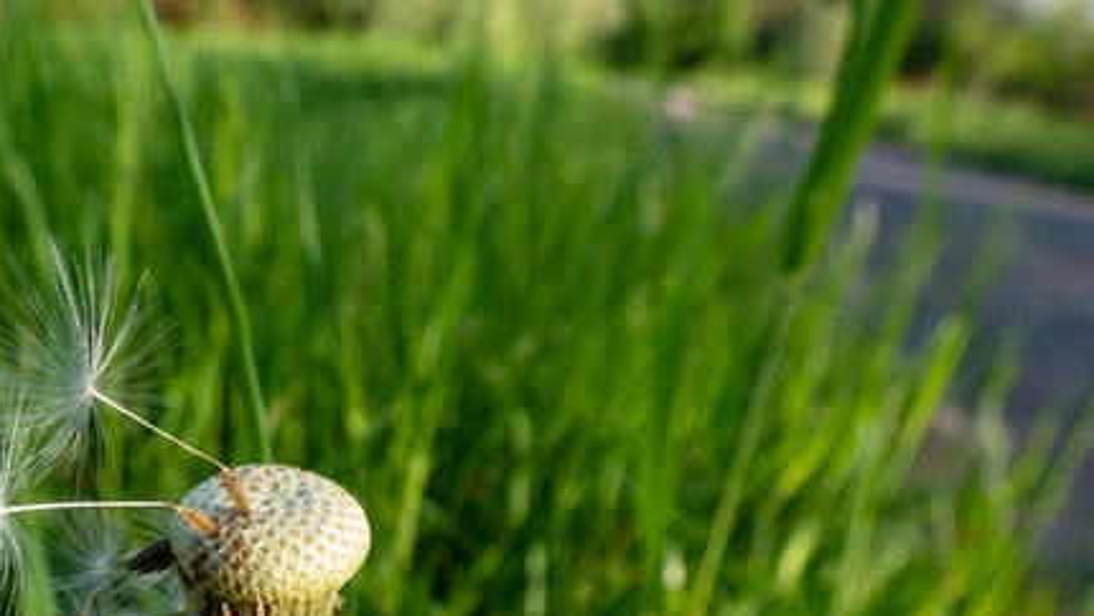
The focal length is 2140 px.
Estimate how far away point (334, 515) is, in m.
0.09
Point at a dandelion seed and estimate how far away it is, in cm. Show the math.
Pixel: (87, 360)
Endpoints: (52, 240), (242, 510)
Size in the image = √((242 − 52)² + (510 − 240)²) = 330 px
Actual size ≈ 1.9 cm
Distance from the camera = focal length × actual size ÷ size in the image = 2140 × 1.9 ÷ 330 = 12.3 cm
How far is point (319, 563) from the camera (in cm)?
9.0
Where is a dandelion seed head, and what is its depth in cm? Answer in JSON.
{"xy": [273, 535], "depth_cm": 9.1}
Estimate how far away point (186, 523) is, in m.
0.09
